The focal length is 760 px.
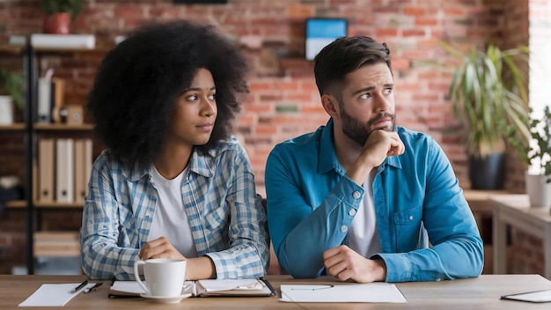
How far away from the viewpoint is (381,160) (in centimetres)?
196

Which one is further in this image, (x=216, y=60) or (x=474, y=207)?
(x=474, y=207)

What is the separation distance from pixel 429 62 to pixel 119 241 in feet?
9.96

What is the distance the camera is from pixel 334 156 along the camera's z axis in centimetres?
212

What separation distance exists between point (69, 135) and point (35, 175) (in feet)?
1.41

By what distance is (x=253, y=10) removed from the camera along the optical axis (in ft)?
15.9

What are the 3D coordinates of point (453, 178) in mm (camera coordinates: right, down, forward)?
(492, 64, 2100)

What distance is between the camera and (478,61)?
472 centimetres

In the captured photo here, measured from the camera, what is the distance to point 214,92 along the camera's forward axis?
2.14 m

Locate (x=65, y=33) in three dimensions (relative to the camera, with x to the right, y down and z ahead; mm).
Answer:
(-1278, -742, 4629)

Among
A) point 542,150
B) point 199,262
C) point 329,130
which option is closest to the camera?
point 199,262

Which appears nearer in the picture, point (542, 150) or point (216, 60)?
point (216, 60)

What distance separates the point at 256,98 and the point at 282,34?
435 millimetres

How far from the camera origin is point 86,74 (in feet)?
16.0

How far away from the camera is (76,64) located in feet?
15.9

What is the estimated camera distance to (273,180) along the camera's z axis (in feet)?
6.86

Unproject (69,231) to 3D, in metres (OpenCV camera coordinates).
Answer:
(-1.31, 0.48, 4.84)

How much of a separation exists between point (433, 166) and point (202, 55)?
720mm

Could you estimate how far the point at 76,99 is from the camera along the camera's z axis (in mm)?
4855

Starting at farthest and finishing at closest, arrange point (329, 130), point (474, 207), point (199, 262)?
point (474, 207) > point (329, 130) > point (199, 262)

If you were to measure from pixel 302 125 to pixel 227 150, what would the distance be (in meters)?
2.73

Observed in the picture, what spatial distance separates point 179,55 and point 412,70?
9.78ft
